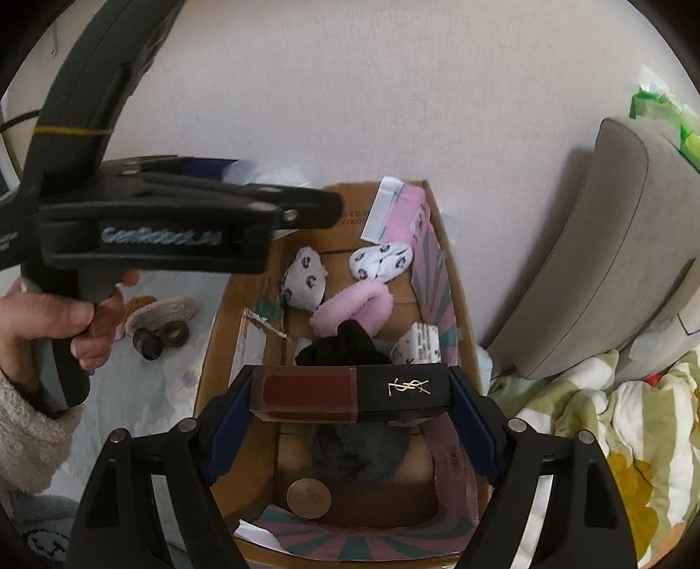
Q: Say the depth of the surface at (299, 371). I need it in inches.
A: 3.8
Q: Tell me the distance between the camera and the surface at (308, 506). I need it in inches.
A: 5.9
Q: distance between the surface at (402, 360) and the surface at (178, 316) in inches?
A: 11.2
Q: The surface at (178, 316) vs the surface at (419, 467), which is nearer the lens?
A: surface at (419, 467)
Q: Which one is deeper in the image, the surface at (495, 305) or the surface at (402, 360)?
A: surface at (495, 305)
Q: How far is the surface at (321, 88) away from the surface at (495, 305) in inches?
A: 17.7
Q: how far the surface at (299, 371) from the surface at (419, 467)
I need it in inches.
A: 5.7
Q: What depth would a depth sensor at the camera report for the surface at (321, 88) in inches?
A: 7.7
